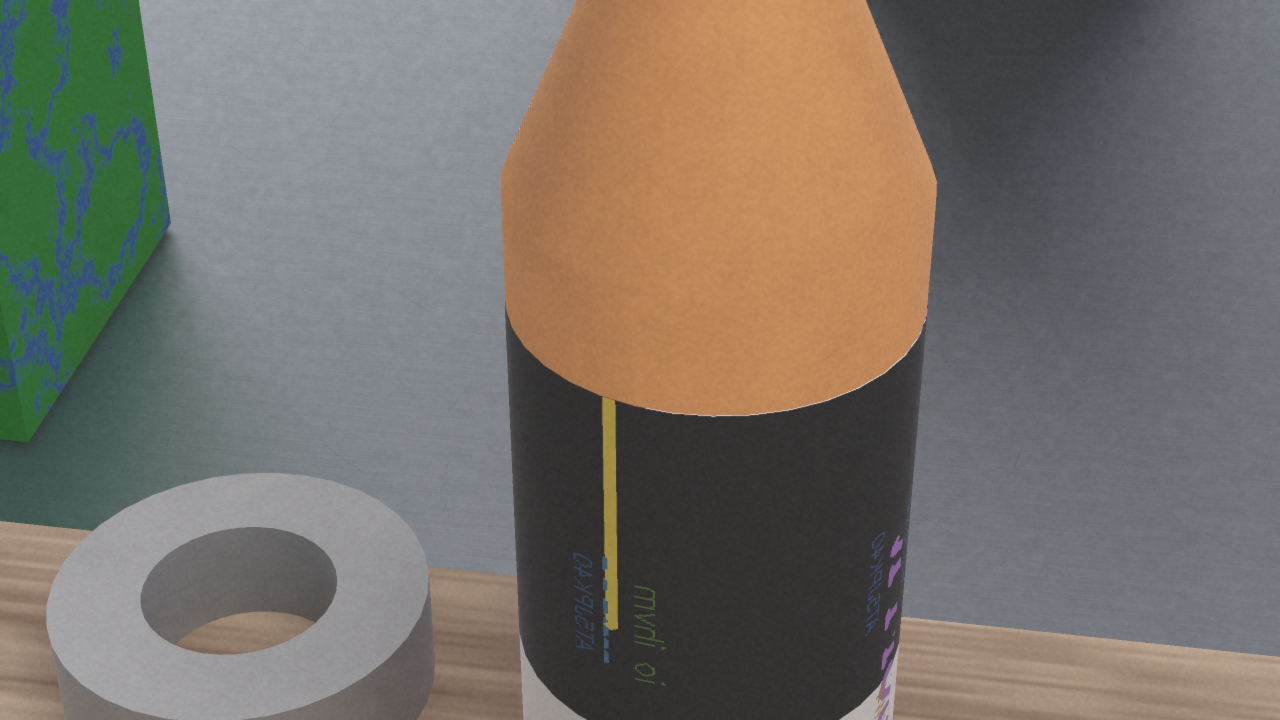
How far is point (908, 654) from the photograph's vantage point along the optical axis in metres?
0.377

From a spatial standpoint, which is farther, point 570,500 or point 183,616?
point 183,616

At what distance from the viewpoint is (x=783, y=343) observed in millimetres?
258

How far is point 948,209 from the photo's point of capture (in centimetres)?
211.5

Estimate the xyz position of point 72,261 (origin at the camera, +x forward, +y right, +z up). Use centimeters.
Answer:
(186.5, -47.9, 8.3)

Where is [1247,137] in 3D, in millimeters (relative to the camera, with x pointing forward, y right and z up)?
(2229, 612, 224)

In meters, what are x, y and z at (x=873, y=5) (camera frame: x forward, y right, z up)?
(2.480, 0.262, 0.398)

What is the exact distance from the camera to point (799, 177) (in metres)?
0.252

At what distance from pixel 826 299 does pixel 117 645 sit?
0.494 feet

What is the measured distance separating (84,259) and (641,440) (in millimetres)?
1694

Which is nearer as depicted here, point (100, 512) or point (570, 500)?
point (570, 500)

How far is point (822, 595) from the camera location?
0.930ft

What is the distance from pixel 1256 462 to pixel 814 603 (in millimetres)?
1578

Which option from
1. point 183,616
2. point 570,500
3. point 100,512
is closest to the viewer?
point 570,500

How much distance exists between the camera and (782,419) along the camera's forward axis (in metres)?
0.264

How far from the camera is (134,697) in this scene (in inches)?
13.45

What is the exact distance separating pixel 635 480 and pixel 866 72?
0.057 m

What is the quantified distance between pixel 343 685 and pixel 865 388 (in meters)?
0.115

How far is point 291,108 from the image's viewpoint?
2.285 metres

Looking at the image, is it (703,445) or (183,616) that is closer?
(703,445)

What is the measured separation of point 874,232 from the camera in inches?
10.17

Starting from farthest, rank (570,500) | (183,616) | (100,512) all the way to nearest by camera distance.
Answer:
(100,512) → (183,616) → (570,500)

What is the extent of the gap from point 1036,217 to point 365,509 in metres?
1.781
